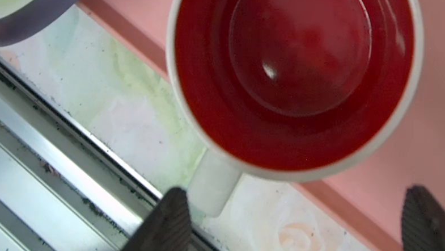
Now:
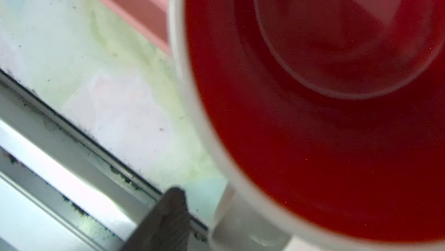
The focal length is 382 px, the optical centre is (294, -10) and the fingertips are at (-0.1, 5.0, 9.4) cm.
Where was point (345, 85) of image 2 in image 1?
[292, 105]
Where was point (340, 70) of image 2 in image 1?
[291, 94]
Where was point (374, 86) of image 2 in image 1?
[313, 107]
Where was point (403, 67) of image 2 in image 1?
[334, 93]
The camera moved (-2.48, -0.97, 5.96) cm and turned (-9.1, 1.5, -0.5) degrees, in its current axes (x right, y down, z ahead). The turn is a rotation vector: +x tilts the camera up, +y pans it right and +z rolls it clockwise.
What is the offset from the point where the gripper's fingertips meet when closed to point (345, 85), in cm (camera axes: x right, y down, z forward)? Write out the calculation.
Match in image 1: (292, 105)
Lens distortion: small
Without the rotation = (292, 105) rotated by (9.1, -1.5, 0.5) degrees = (282, 41)
Shift in x = 282 − 345 = -63 px
Pixels from centre = 282 − 294 = -12 px
Depth = (focal length × move right − pixels from centre × move ahead) / shift = (382 × (-2.48) − (-12) × 5.96) / (-63) = (-947.36 − (-71.52)) / (-63) = -875.84 / (-63) = 13.9 cm
Right of the camera ≈ 1.9 cm
Down from the camera ≈ 3.2 cm
From the fingertips = (right, down, depth) − fingertips = (1.9, 3.2, 13.9) − (-0.1, 5.0, 9.4) = (2.0, -1.8, 4.5) cm
Would closing now pinch that exact spot? no
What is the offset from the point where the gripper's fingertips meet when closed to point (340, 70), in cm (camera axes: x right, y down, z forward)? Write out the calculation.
Match in image 1: (291, 94)
Lens distortion: small
Without the rotation = (291, 94) rotated by (9.1, -1.5, 0.5) degrees = (281, 31)
Shift in x = 281 − 340 = -59 px
Pixels from centre = 281 − 294 = -13 px
Depth = (focal length × move right − pixels from centre × move ahead) / shift = (382 × (-2.48) − (-13) × 5.96) / (-59) = (-947.36 − (-77.48)) / (-59) = -869.88 / (-59) = 14.7 cm
Right of the camera ≈ 1.8 cm
Down from the camera ≈ 2.9 cm
From the fingertips = (right, down, depth) − fingertips = (1.8, 2.9, 14.7) − (-0.1, 5.0, 9.4) = (1.9, -2.1, 5.3) cm
Would closing now pinch that exact spot? no
